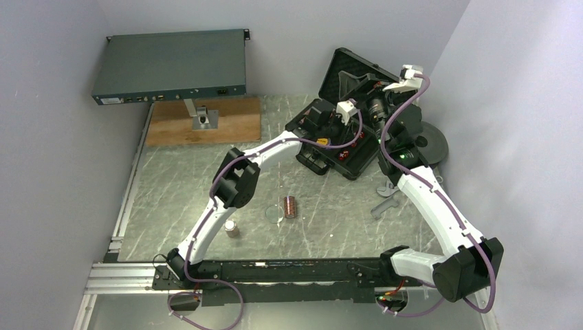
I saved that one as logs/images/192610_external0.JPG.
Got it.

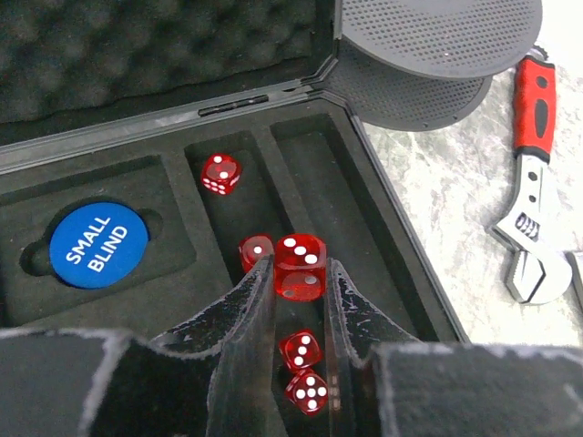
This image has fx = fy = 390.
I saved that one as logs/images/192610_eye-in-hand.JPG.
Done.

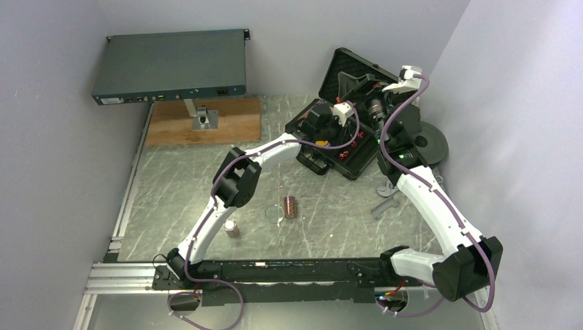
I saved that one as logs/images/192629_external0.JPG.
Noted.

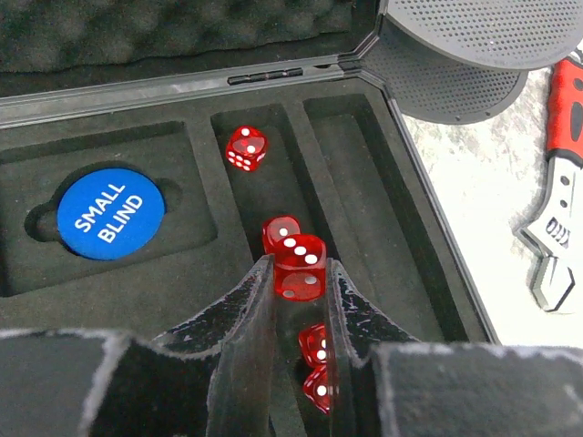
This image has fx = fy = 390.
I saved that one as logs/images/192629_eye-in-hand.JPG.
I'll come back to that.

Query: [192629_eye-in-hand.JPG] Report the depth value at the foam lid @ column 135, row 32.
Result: 7.9 inches.
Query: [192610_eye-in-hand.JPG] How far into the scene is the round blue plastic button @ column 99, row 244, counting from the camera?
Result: 8.6 inches.
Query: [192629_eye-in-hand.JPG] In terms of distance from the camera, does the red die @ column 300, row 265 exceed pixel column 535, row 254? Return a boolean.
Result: False
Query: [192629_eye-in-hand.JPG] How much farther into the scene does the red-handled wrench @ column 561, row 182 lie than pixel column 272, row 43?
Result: 2.6 inches.
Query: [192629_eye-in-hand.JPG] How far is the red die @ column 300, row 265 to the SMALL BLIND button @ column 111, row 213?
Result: 4.3 inches.
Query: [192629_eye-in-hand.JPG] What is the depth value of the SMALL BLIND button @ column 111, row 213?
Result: 7.8 inches.
